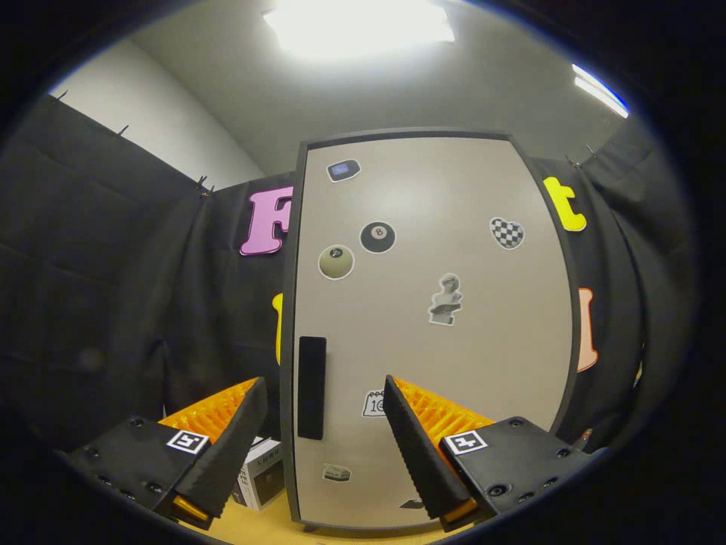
Of the spot at pixel (215, 144) and the dark handle at pixel (311, 387), the one with the larger depth is the spot at pixel (215, 144).
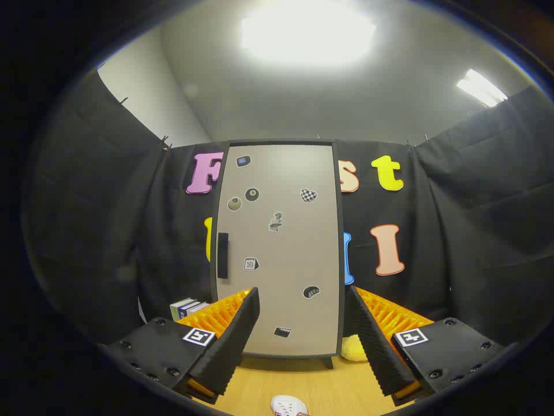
Of the spot at pixel (383, 258) and the shoe cabinet at pixel (280, 249), the one with the larger depth is the spot at pixel (383, 258).
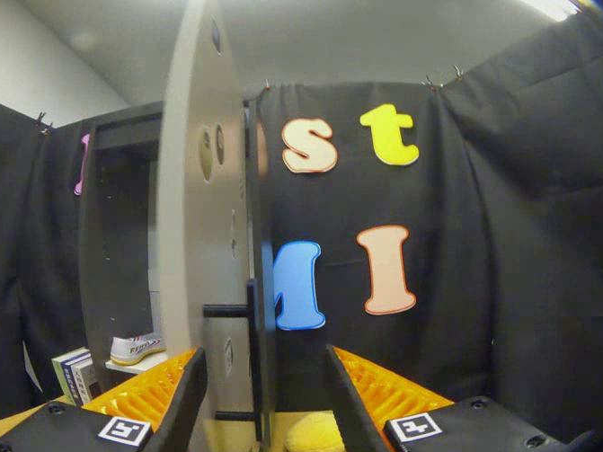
Of the spot at pixel (380, 160) and the shoe cabinet at pixel (117, 241), the one with the larger depth is the spot at pixel (380, 160).
